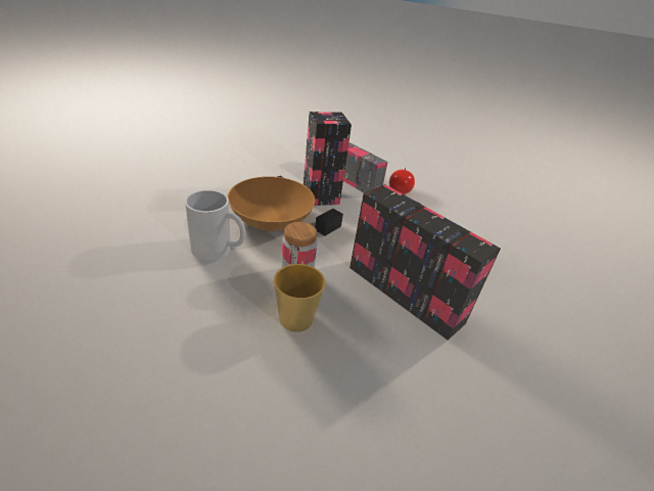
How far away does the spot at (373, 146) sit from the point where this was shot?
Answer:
~125.9 centimetres
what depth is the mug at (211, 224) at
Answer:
~71.6 centimetres
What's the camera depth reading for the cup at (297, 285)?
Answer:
~66.9 centimetres
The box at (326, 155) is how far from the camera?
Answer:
~88.1 centimetres
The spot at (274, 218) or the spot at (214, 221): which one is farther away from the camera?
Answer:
The spot at (274, 218)
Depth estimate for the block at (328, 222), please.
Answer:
~84.7 centimetres
